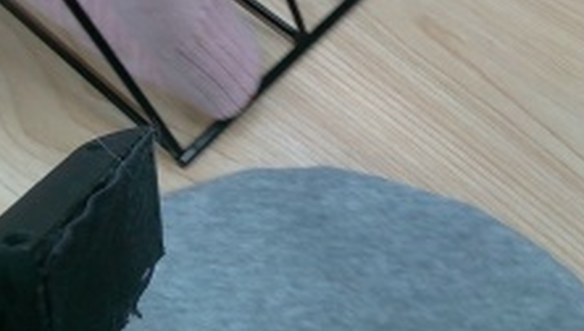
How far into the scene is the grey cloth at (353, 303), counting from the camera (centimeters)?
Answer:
approximately 17.4 cm
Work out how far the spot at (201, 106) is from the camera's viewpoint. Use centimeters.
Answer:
approximately 19.5 cm
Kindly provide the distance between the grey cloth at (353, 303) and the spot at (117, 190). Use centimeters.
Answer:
approximately 10.9 cm
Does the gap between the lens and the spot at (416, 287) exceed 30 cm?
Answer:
no
